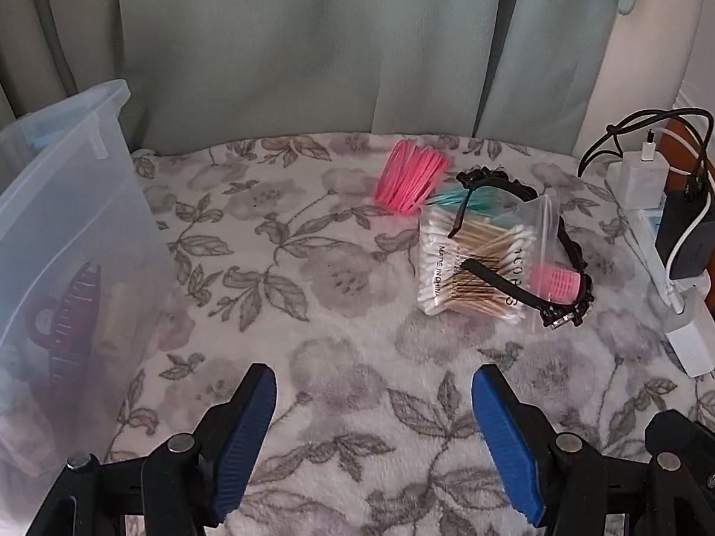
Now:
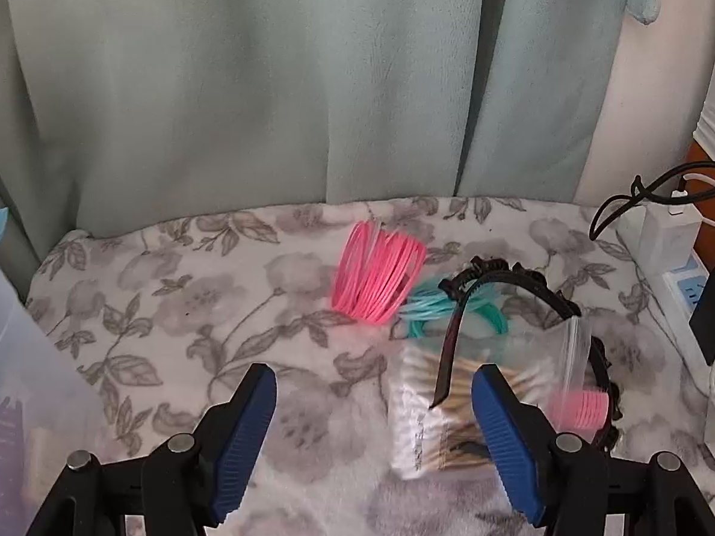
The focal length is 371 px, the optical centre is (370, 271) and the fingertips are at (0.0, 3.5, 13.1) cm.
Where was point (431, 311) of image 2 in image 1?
[448, 202]
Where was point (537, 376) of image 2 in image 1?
[520, 232]
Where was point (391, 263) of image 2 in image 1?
[422, 168]
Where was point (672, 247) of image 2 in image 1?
[643, 186]
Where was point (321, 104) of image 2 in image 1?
[375, 58]
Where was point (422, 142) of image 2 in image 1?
[449, 94]
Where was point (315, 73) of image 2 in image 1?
[372, 34]
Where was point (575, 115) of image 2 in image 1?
[571, 84]
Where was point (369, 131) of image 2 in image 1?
[411, 82]
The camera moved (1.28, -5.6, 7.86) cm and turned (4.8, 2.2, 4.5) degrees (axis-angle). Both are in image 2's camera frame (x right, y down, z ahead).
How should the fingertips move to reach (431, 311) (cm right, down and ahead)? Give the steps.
Match in image 1: (448, 202)
Lens distortion: small
Corrected for the turn = (448, 202) rotated by (-4.8, -2.2, -4.5) degrees = (428, 229)
Shift in y = 229 − 311 = -82 px
Pixels from centre = 229 − 271 = -42 px
Depth = (focal length × move down − pixels from centre × move ahead) ÷ shift = (371 × (-5.6) − (-42) × 7.86) ÷ (-82) = (-2077.6 − (-330.12)) ÷ (-82) = -1747.48 ÷ (-82) = 21.3 cm
Right of the camera = (x − centre x) × depth ÷ focal length = (431 − 370) × 21.3 ÷ 371 = 3.5 cm
Down from the camera = (y − centre y) × depth ÷ focal length = (311 − 271) × 21.3 ÷ 371 = 2.3 cm
From the fingertips = (right, down, depth) − fingertips = (3.5, 2.3, 21.3) − (0.0, 3.5, 13.1) = (3.5, -1.2, 8.2) cm
Would closing now pinch that exact spot? no
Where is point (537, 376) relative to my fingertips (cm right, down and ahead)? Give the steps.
Match in image 1: (520, 232)
Lens distortion: too large to triangulate
Estimated depth ≈ 13.6 cm
Right of the camera ≈ 6.8 cm
Down from the camera ≈ 4.3 cm
From the fingertips = (right, down, depth) − fingertips = (6.8, 4.3, 13.6) − (0.0, 3.5, 13.1) = (6.8, 0.8, 0.5) cm
Would closing now pinch that exact spot? no
